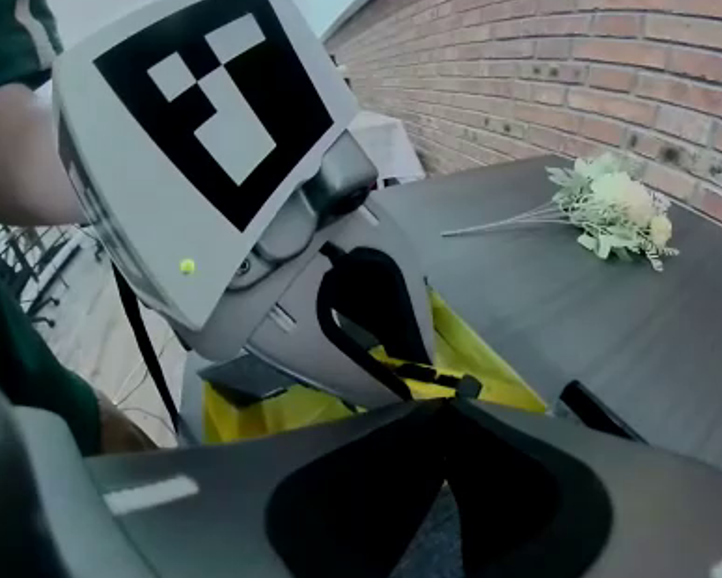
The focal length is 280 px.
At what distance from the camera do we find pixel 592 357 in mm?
186

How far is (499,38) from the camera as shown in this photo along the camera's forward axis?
0.566m

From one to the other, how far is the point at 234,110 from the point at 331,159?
0.132 ft

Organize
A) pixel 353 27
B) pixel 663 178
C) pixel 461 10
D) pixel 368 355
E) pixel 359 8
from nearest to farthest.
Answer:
pixel 368 355
pixel 663 178
pixel 461 10
pixel 359 8
pixel 353 27

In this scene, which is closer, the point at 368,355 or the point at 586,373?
the point at 368,355

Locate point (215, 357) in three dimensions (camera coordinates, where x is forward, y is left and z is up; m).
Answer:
(0.116, 0.060, -0.027)

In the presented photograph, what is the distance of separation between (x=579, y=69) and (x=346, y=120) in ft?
2.243

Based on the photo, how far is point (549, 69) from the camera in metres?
0.464

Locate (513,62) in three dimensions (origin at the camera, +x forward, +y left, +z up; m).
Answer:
(0.559, -0.379, 0.633)

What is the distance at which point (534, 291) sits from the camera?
258mm

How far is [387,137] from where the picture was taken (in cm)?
115.3

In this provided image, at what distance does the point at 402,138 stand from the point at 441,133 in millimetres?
178

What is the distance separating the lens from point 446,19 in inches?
29.11

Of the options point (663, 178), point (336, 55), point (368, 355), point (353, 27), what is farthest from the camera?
point (336, 55)

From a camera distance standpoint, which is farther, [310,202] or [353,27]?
[353,27]

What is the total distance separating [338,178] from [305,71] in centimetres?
4.2

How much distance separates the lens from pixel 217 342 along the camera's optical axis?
4.59 inches

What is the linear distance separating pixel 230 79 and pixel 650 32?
0.670 meters

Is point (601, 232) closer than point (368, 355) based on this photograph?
No

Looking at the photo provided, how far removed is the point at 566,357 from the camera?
19.6 cm

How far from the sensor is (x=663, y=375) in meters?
0.146

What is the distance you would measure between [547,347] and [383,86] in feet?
6.018

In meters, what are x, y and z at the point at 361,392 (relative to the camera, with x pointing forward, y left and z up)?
(0.141, 0.001, -0.051)
